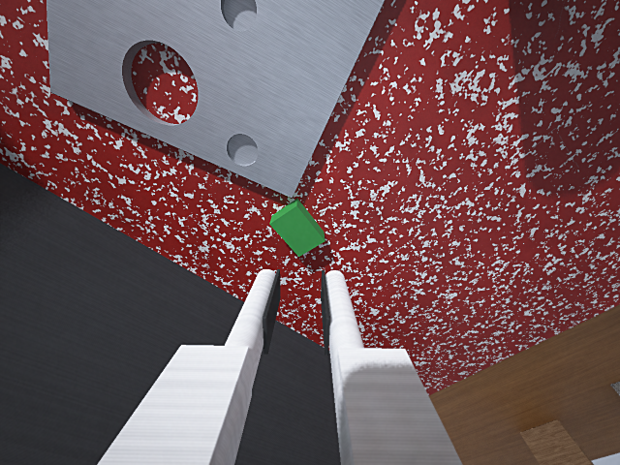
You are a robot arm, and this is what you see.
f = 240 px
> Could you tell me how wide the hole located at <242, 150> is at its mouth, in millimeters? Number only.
25
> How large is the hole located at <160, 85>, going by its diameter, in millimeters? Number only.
51
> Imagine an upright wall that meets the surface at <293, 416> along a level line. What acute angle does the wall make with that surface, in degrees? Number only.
0
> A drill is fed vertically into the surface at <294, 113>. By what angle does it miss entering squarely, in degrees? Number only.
0
